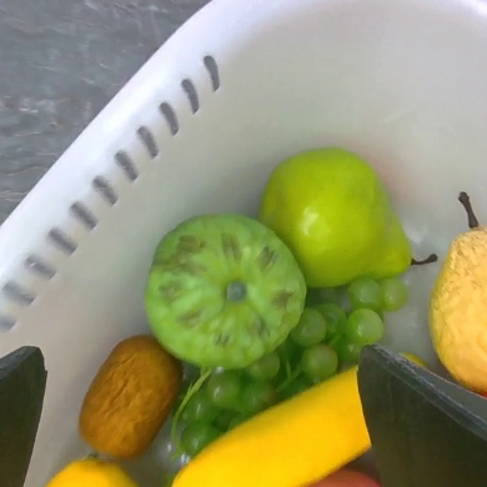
Tell me how wide the small bumpy green fruit near (225,286) is. -> Best guess: 7.0 centimeters.
